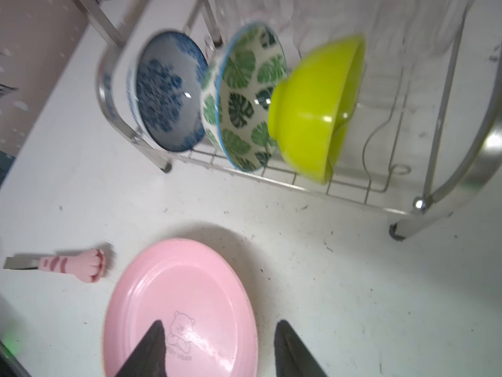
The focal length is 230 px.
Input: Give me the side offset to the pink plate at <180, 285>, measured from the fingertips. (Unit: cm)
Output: 5.0 cm left
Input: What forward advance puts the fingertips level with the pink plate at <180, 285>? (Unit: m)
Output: 0.157 m
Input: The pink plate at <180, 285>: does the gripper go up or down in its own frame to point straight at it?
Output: down
